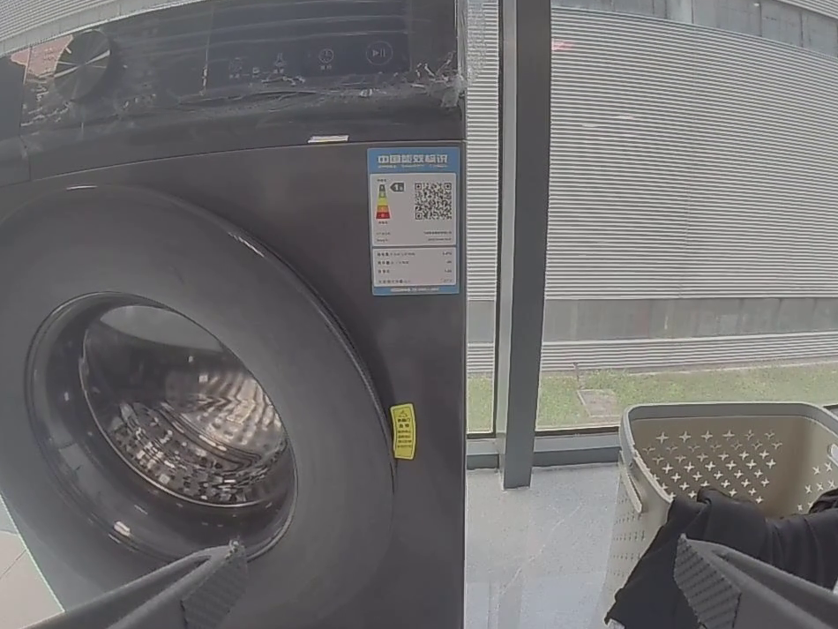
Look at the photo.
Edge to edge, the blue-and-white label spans 6.5 centimetres.
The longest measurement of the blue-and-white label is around 10.6 centimetres.
